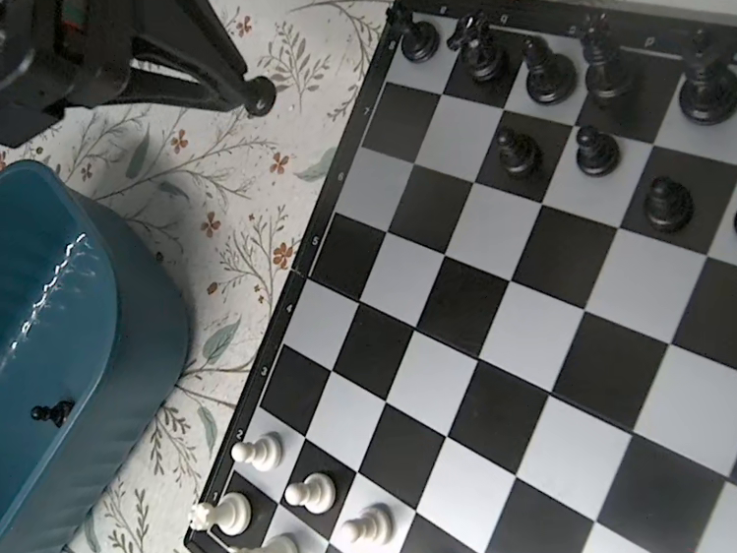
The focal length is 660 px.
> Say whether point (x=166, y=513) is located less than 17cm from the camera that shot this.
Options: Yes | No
No
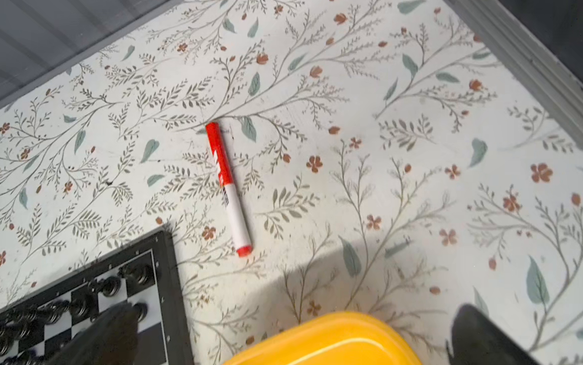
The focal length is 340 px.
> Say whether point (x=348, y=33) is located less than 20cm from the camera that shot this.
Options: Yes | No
No
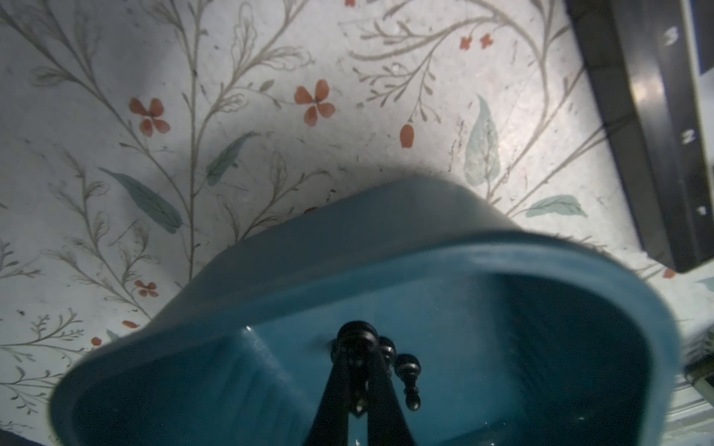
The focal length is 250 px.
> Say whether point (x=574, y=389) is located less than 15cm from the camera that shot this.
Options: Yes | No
Yes
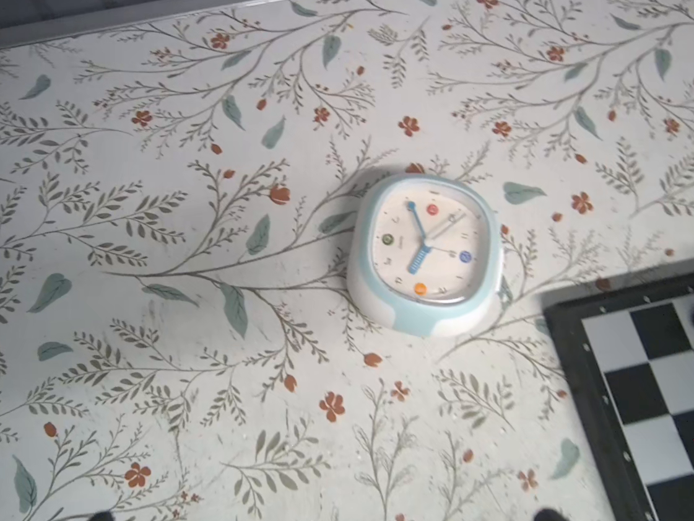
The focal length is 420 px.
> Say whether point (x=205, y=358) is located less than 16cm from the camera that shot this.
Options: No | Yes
No
